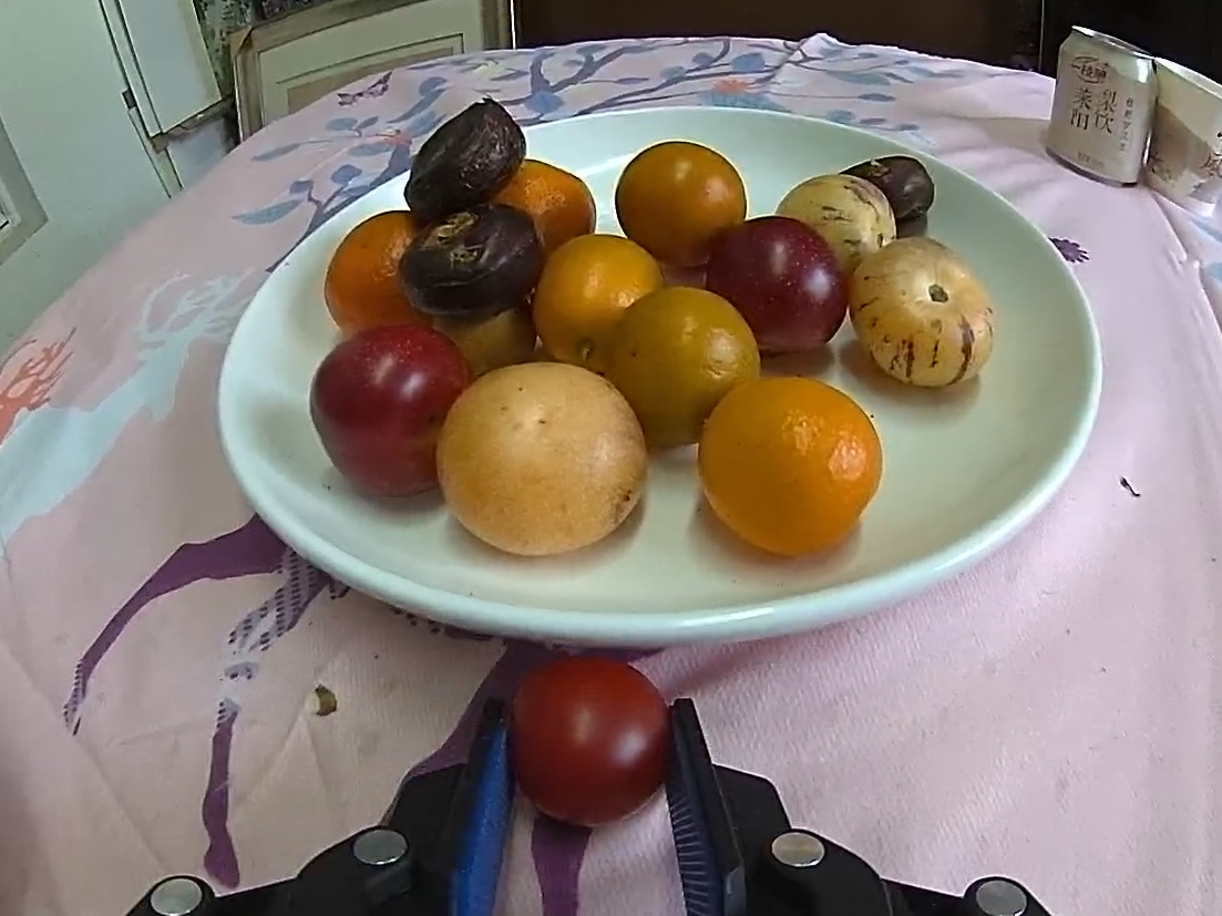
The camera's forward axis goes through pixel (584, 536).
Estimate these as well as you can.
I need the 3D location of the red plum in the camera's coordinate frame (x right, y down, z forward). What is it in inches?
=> (-1.7, -1.2, 5.6)
